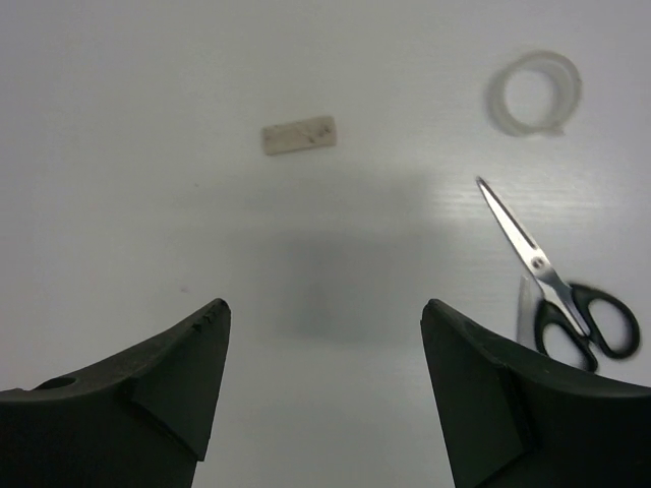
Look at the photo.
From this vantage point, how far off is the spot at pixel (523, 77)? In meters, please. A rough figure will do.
0.27 m

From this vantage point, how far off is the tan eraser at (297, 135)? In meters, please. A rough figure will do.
0.30 m

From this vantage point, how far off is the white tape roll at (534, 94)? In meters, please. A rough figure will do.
0.27 m

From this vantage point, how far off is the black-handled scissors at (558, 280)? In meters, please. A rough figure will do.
0.27 m

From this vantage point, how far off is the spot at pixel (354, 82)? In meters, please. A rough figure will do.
0.29 m

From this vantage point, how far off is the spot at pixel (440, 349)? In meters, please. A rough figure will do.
0.12 m

